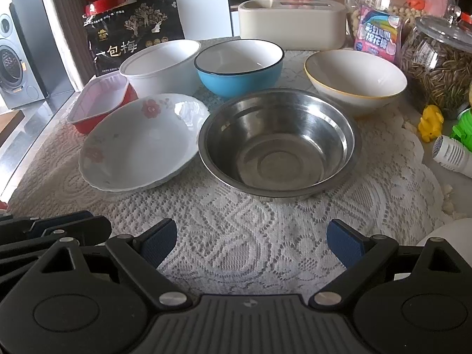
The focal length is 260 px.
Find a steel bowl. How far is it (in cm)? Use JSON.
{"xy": [273, 143], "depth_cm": 34.2}
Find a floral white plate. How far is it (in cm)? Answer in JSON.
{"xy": [148, 140], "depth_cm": 35.9}
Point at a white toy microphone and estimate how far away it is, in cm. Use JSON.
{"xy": [449, 151], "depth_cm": 26.7}
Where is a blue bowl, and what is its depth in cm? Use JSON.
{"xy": [228, 65], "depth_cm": 43.6}
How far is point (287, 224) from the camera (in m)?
0.26
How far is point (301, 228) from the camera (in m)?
0.25
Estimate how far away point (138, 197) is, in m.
0.30
